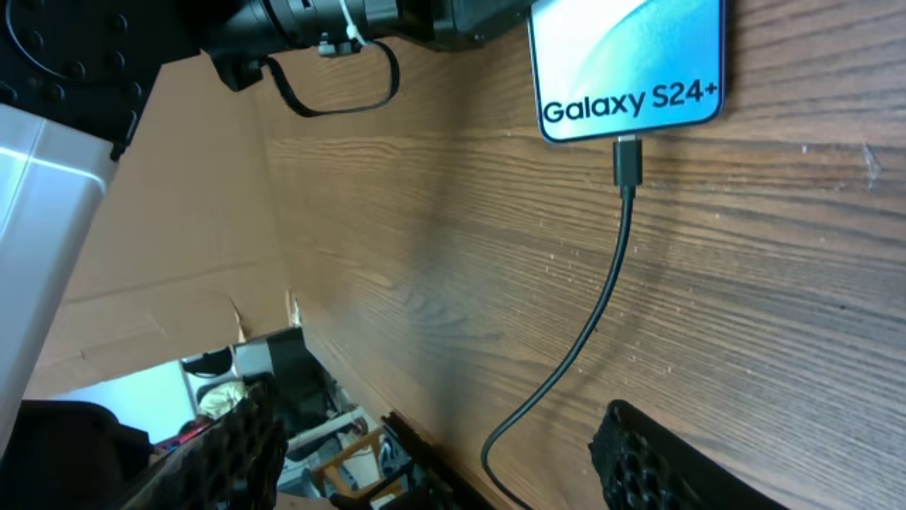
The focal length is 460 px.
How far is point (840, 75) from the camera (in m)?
0.165
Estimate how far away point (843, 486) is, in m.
0.196
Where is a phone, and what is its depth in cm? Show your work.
Position in the image: (627, 54)
Edges: (534, 71), (724, 71)
Size in the image = 724 - 534 = 190 px
Actual size ≈ 7.6 cm
Depth = focal length · actual size / size in the image = 460 · 7.6 / 190 = 18.4 cm
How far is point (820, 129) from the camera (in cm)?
17.3
